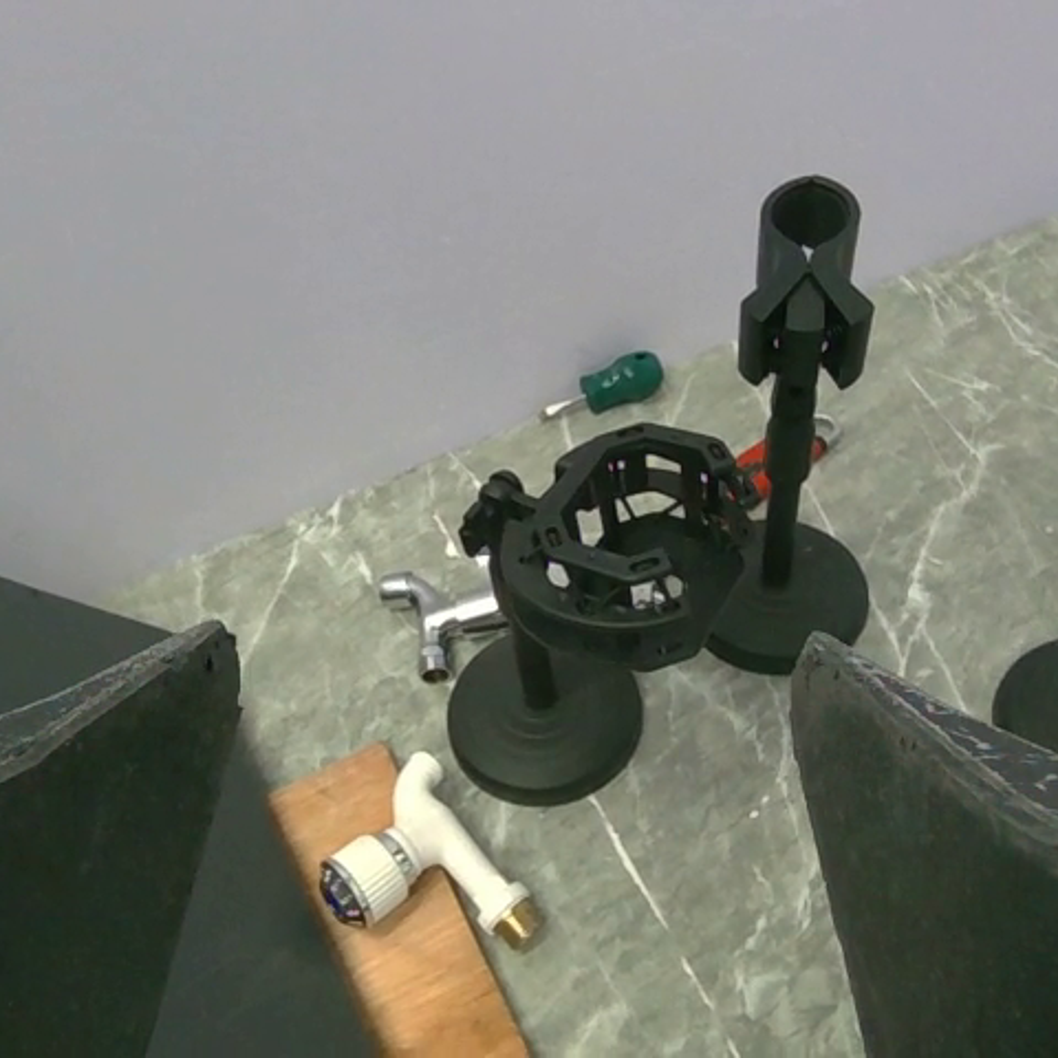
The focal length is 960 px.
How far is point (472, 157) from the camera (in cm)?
56.8
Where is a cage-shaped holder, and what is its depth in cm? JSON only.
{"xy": [552, 717], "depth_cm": 52.2}
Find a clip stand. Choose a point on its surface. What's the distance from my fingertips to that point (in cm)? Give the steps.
Where the fingertips would meet: at (513, 647), depth ≈ 14.9 cm
Clip stand: at (799, 596), depth ≈ 55.9 cm
Ahead = object depth − fingertip depth = 55.9 − 14.9 = 41.0 cm
Right of the fingertips ≈ 15.1 cm
Down from the fingertips ≈ 1.8 cm
Distance = √(ahead² + right² + down²) = √(41.0² + 15.1² + 1.8²) = 43.7 cm
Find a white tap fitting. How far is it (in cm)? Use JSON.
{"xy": [371, 871], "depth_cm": 44.1}
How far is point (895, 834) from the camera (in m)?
0.105
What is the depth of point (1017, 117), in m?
0.732
